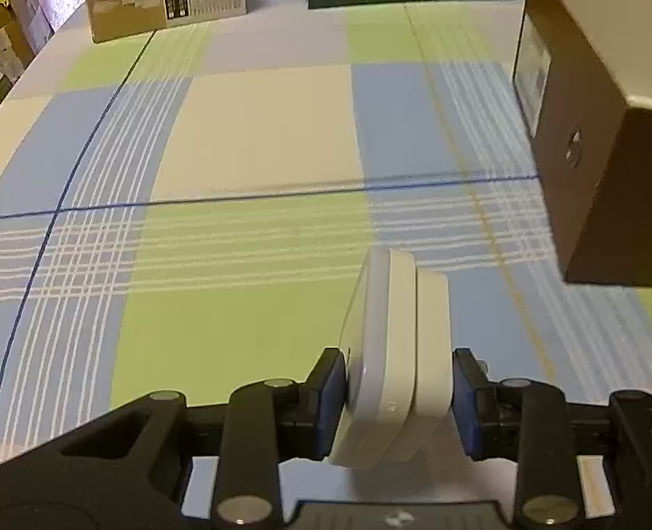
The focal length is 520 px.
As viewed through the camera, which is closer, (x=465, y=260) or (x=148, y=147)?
(x=465, y=260)

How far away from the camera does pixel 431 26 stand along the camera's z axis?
0.517 meters

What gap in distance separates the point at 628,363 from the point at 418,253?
0.445ft

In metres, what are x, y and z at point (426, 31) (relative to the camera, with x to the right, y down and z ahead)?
(0.102, -0.247, 0.507)

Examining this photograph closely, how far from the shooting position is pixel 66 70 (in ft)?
1.574

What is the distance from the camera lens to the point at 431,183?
34.3 cm

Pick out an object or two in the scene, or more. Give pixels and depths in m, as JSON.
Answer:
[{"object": "white charger", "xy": [396, 361], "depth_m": 0.138}, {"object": "checked tablecloth", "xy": [246, 137], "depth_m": 0.385}]

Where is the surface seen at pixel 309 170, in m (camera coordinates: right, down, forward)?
(-0.012, -0.064, 0.355)

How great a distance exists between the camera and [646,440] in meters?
0.071

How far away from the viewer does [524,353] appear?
0.821ft

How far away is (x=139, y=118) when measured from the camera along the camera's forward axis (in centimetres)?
40.9

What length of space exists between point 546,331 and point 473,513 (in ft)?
0.723

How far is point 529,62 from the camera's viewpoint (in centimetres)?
35.9

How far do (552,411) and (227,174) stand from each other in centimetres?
30.3

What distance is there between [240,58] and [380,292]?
1.283ft

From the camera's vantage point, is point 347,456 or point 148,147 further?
point 148,147

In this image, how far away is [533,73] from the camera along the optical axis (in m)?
0.352
